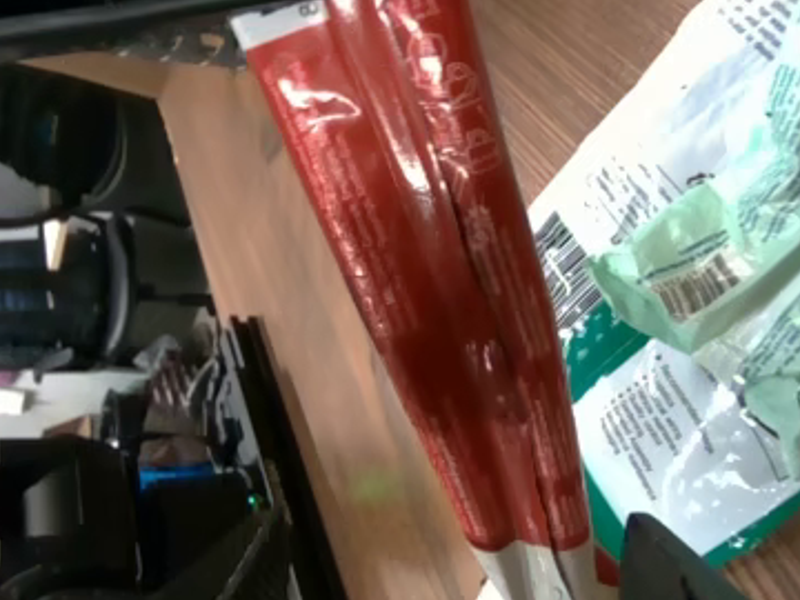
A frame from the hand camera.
(1) How far ahead, along the approach direction, is the pale green packet at [710, 261] from the gripper fingers?
(A) 4.9 cm (B) 9.7 cm
Solution: (B) 9.7 cm
(2) State the lateral offset of the pale green packet at [710, 261] with respect to the gripper tips.
(A) right: 6.5 cm (B) left: 6.5 cm
Solution: (A) right: 6.5 cm
